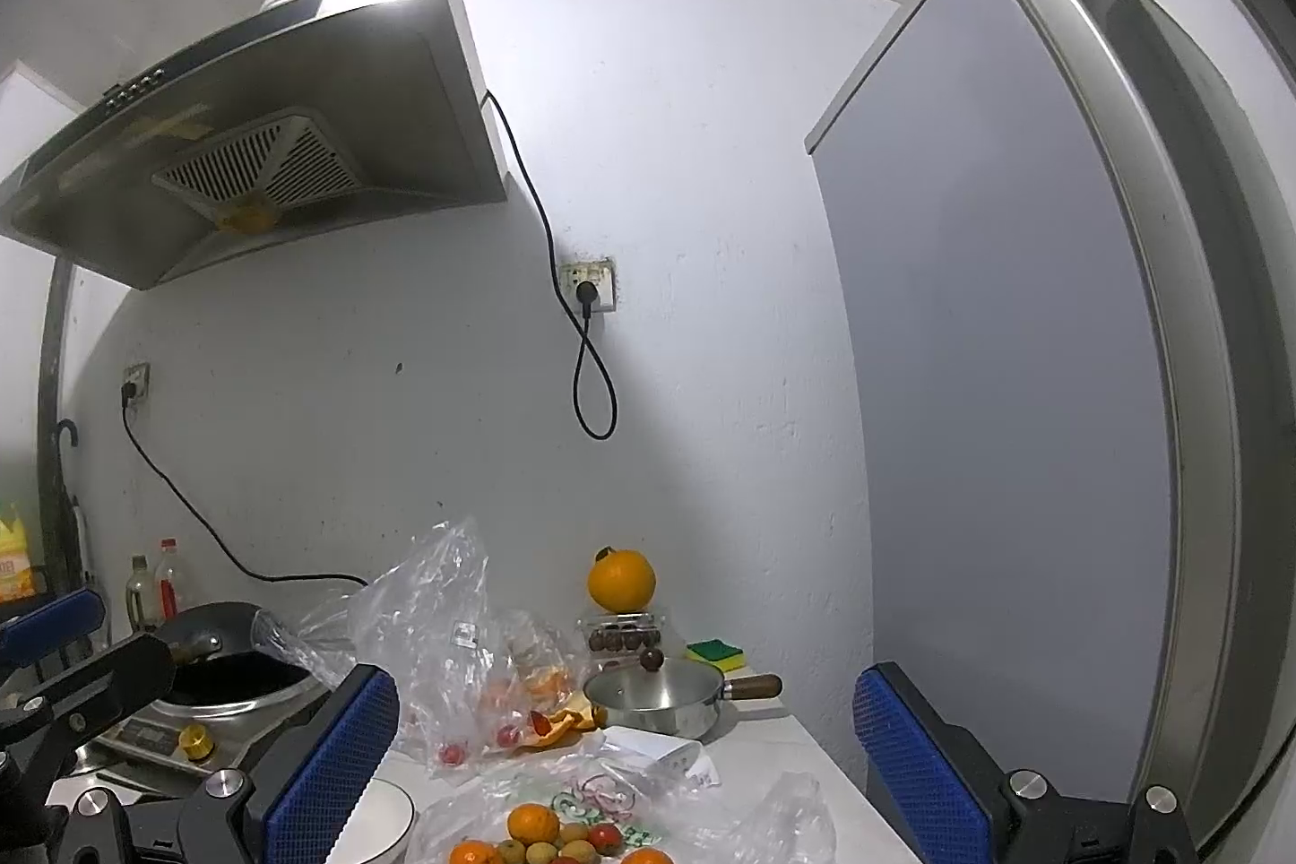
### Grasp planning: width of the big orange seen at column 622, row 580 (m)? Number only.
0.101

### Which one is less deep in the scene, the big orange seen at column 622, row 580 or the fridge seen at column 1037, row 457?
fridge

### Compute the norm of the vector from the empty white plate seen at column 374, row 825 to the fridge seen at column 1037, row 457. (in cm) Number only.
69.2

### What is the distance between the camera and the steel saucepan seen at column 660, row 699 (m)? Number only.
0.620

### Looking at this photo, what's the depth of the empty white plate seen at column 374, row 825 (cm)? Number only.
42.3

